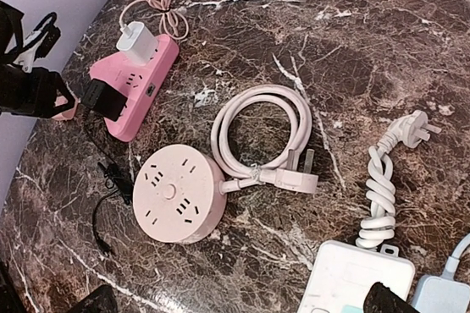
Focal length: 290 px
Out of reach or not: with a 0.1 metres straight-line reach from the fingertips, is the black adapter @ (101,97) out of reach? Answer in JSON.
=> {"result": true}
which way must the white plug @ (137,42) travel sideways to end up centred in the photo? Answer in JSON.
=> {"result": "right"}
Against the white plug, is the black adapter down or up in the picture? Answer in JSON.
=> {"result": "down"}
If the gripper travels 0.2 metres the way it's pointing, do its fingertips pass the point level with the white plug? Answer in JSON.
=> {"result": false}
